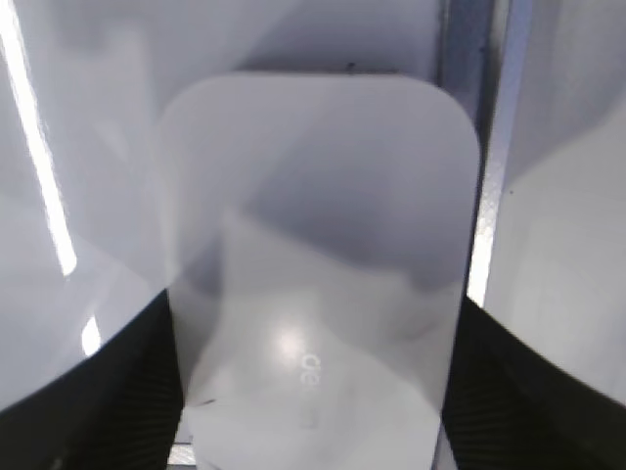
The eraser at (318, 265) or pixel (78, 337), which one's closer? The eraser at (318, 265).
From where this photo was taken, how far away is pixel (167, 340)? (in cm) About 10.2 cm.
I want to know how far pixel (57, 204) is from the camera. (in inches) About 5.3 in.
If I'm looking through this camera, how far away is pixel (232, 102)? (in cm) About 9.1 cm.
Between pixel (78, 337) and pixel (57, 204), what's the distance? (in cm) About 4.8 cm.
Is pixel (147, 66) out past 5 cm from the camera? Yes.
